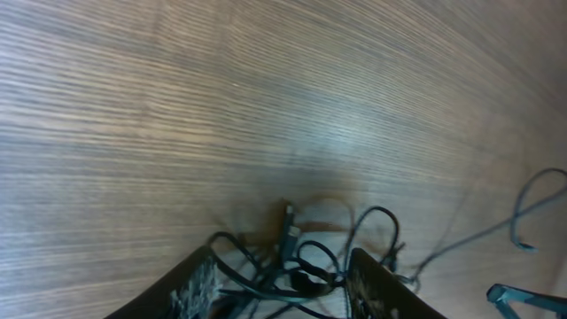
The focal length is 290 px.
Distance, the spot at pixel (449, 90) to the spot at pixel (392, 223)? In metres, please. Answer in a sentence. A straight line from the spot at pixel (449, 90) to the spot at pixel (392, 223) would be 0.150 meters long.
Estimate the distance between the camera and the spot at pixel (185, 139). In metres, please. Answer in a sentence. The spot at pixel (185, 139) lies at roughly 0.174 meters from the camera.
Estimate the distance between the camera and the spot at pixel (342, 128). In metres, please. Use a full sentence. The camera's distance to the spot at pixel (342, 128) comes out to 0.234 meters.
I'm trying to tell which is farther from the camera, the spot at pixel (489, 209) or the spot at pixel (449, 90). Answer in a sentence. For the spot at pixel (489, 209) versus the spot at pixel (449, 90), the deeper object is the spot at pixel (489, 209).
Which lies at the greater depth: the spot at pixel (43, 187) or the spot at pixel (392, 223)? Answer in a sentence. Of the spot at pixel (43, 187) and the spot at pixel (392, 223), the camera is farther from the spot at pixel (392, 223).
